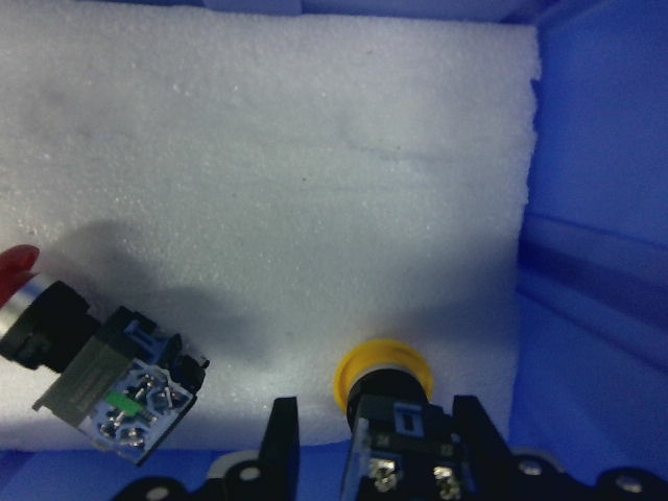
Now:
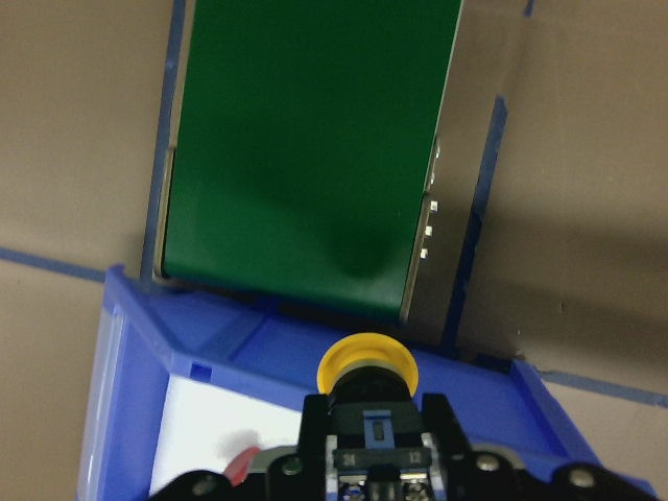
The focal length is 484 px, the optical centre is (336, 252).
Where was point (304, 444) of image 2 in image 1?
on the gripper
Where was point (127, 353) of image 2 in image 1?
out of view
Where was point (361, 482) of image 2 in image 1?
moved
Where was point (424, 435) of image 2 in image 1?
on the gripper
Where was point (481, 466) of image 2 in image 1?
on the gripper
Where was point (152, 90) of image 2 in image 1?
out of view
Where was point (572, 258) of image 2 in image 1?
out of view
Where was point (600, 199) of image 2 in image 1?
out of view
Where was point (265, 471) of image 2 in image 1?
on the gripper
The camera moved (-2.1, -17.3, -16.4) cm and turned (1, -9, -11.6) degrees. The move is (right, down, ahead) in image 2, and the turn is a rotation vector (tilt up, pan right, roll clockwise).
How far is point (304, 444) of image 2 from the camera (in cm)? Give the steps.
Same point in image 1: it moves with the camera, so can't triangulate
Depth ≈ 12.5 cm
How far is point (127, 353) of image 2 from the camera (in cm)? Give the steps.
Same point in image 1: out of view, so can't triangulate
Depth ≈ 31.0 cm
